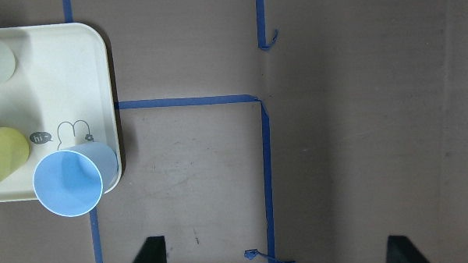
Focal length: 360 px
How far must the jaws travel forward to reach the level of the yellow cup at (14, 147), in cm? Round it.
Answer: 27 cm
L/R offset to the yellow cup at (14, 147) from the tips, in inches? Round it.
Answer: left 12 in
